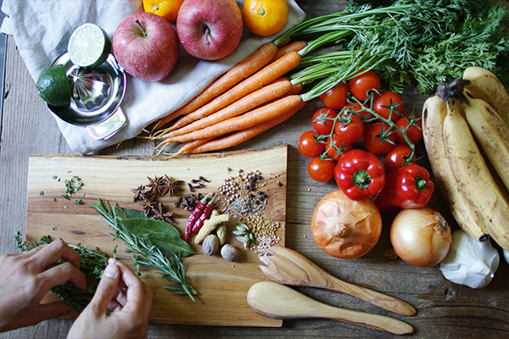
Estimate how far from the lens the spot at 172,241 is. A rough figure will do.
Approx. 59 cm.
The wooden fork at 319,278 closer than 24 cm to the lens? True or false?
False.
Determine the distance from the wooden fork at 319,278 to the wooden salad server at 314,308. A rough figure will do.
Approx. 4 cm.
